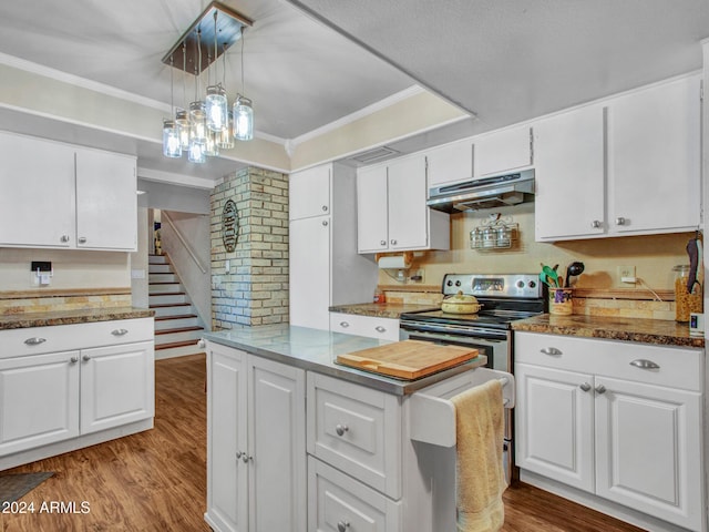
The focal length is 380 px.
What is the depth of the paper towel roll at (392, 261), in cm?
346.7
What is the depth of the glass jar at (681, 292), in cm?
201.4
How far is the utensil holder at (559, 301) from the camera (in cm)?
247.3
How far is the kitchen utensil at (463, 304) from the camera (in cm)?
278.1
